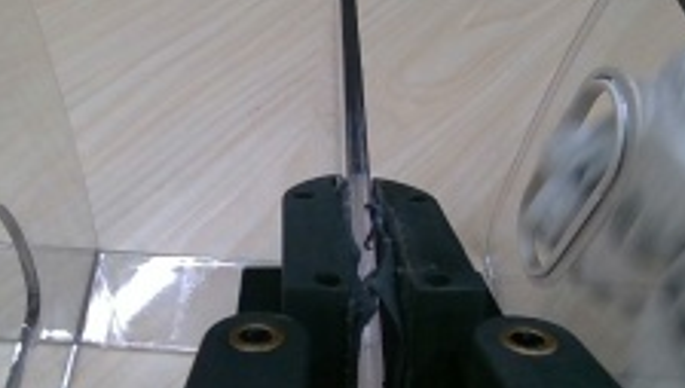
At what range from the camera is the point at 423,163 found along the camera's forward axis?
12.31 inches

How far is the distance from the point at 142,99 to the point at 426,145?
0.139 meters

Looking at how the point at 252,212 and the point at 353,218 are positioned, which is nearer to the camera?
the point at 353,218

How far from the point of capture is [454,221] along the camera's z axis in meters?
0.292

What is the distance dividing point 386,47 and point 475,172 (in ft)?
0.319

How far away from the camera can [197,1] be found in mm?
376

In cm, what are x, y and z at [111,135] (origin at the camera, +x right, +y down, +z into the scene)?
(-10.6, -2.7, 29.8)

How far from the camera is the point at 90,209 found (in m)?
0.255

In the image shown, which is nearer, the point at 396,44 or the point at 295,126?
the point at 295,126

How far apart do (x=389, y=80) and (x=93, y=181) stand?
6.24 inches

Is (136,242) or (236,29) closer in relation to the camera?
(136,242)

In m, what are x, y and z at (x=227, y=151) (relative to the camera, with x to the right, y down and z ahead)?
(-0.053, -0.019, 0.302)

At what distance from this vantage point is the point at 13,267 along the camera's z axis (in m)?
0.208

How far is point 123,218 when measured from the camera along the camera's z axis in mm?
269

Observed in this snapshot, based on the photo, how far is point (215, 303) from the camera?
24.7 centimetres

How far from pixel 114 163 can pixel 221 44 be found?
100 millimetres

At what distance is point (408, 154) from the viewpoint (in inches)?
12.38
